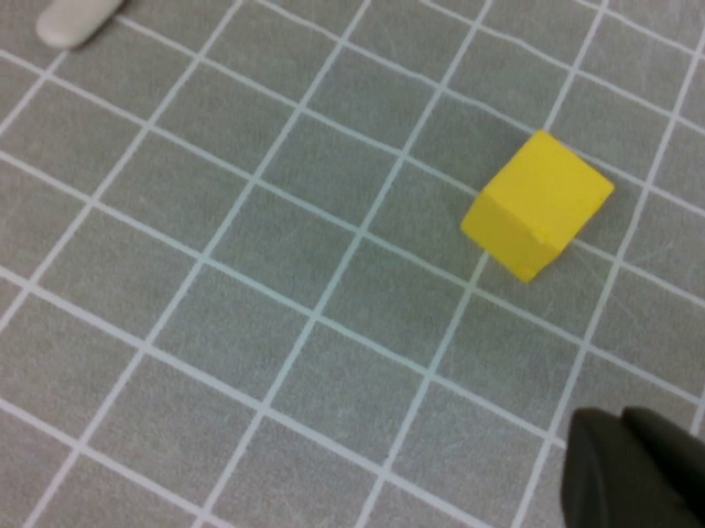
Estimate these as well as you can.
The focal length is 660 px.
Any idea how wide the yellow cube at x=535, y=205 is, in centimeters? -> Approx. 4.8 cm.
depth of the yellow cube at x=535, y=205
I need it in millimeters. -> Approx. 235 mm.
